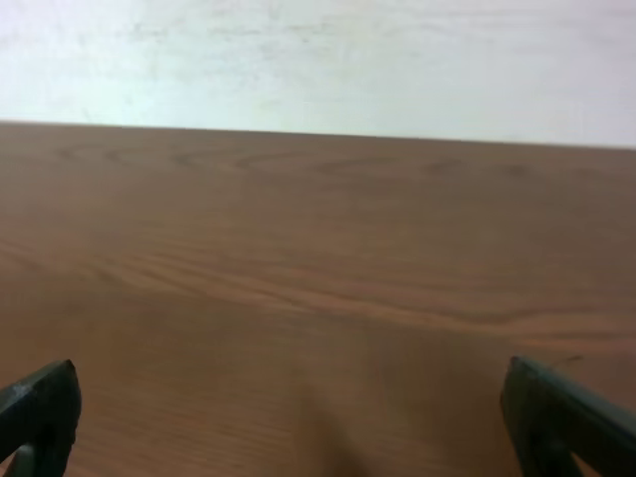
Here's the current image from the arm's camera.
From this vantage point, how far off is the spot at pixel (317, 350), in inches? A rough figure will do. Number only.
12
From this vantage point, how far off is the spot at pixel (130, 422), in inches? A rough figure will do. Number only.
10
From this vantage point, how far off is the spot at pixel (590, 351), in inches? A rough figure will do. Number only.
12
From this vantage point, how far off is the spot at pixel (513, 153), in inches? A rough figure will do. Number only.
22
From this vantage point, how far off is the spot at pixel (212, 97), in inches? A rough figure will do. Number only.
25
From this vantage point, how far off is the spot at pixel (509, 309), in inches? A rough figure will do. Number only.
13
